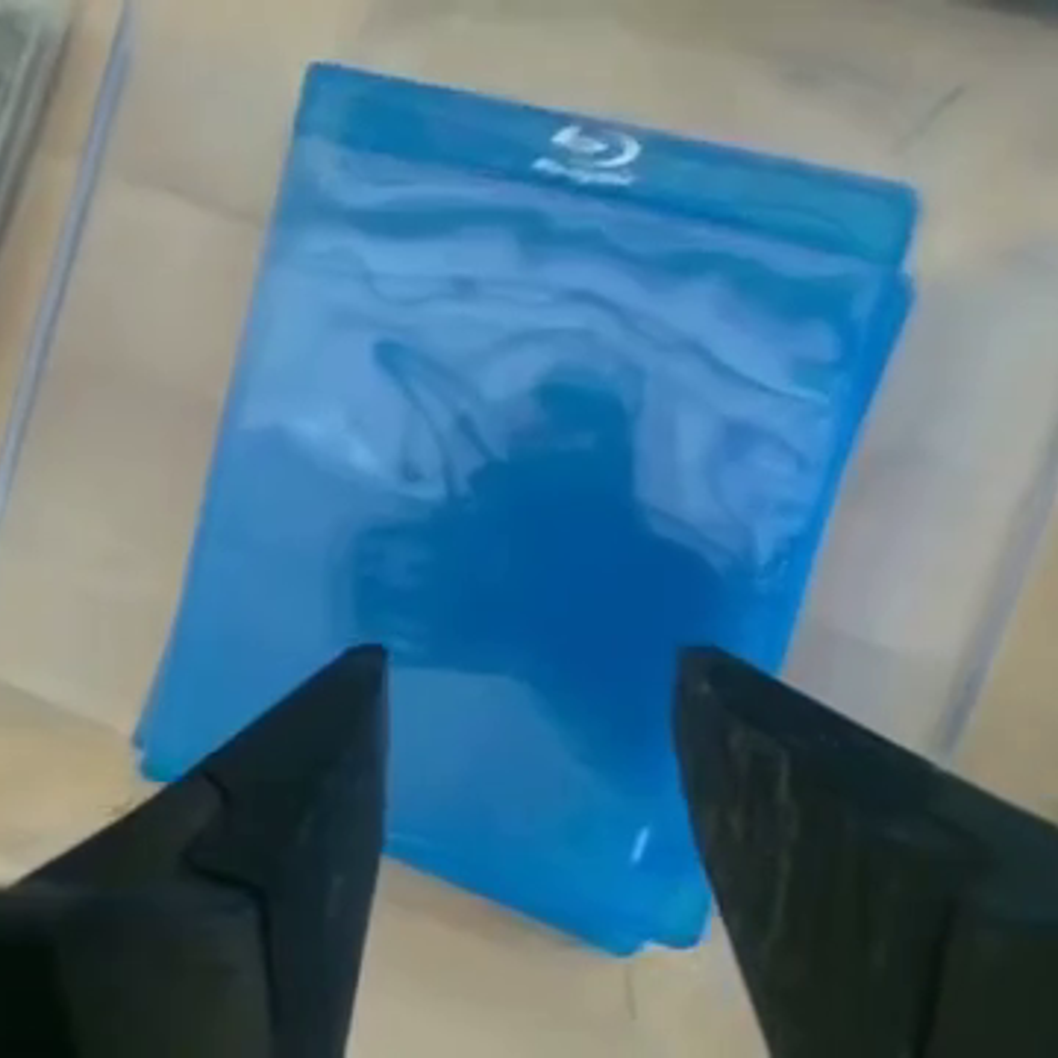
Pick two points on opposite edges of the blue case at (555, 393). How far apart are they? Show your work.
Actual size ≈ 16.6 cm
Edges: (433, 871), (624, 129)
Size in the image = √((624 - 433)² + (871 - 129)²) = 766 px
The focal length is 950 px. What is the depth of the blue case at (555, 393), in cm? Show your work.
Depth = focal length · actual size / size in the image = 950 · 16.6 / 766 = 20.6 cm
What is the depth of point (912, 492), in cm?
22.8
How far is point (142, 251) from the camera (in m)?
0.252
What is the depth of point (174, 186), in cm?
25.0
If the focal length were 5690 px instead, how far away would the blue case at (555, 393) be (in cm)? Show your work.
Depth = focal length · actual size / size in the image = 5690 · 16.6 / 766 = 123.3 cm
